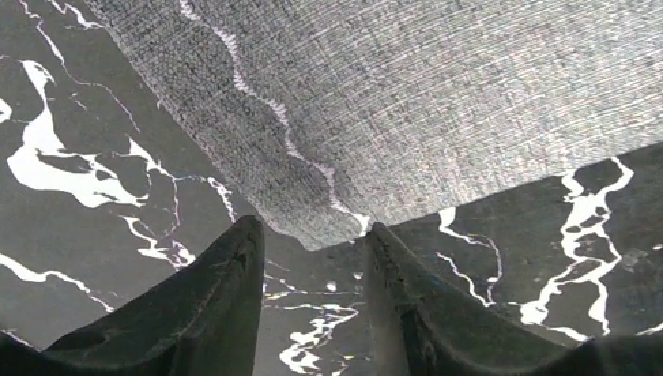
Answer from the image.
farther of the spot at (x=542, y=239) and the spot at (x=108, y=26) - The spot at (x=542, y=239)
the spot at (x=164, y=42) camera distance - 13.7 cm
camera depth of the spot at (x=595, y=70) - 15.2 cm
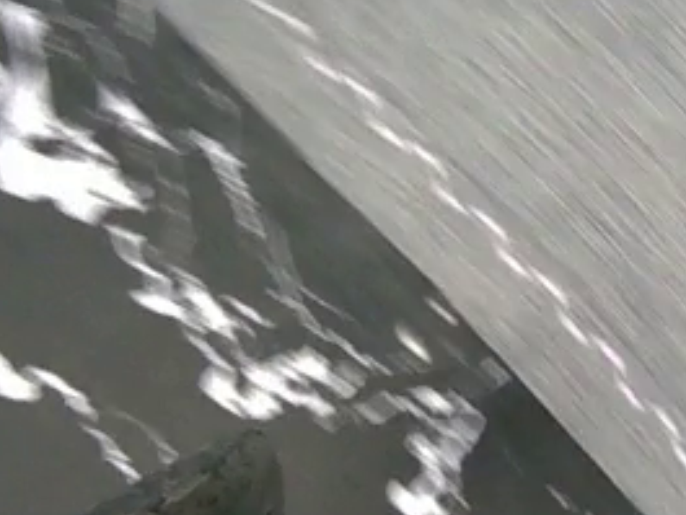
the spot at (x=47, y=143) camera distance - 31.9 cm
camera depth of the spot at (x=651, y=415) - 28.2 cm
